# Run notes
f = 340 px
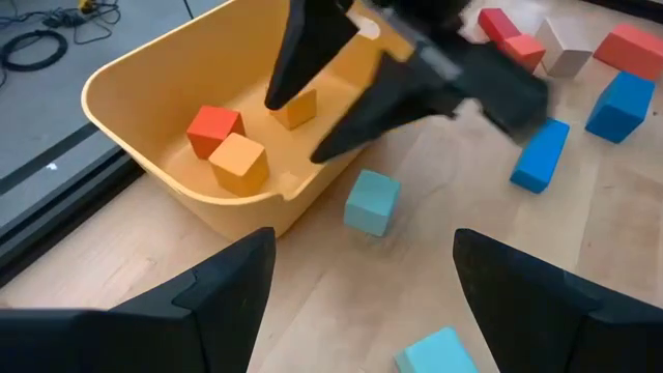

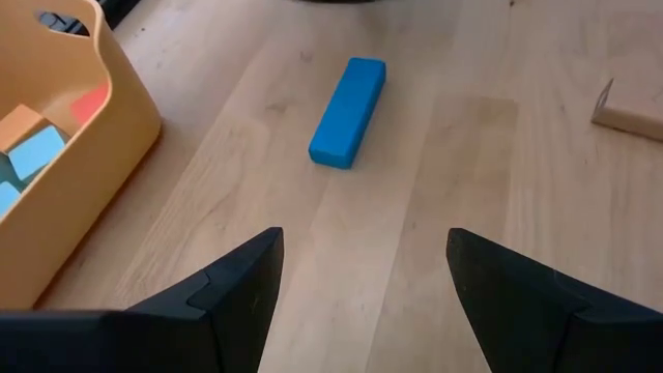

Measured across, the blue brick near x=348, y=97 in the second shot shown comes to 26 millimetres.
